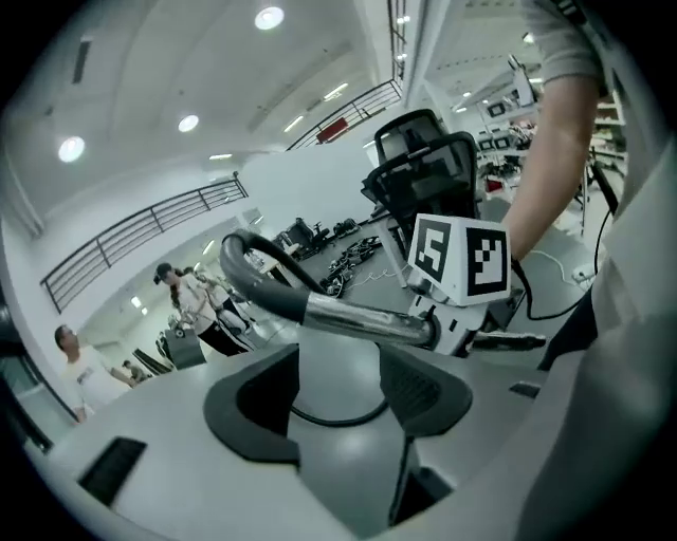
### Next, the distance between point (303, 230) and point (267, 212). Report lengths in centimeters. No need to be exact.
Around 191 cm.

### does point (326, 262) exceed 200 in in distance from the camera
No

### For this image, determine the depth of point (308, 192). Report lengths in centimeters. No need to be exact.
Close to 441 cm.

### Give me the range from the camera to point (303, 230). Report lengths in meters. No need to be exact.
4.40 m or so.

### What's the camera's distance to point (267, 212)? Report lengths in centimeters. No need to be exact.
Roughly 518 cm.

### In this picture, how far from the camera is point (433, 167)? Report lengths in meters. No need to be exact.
0.55 m, roughly.

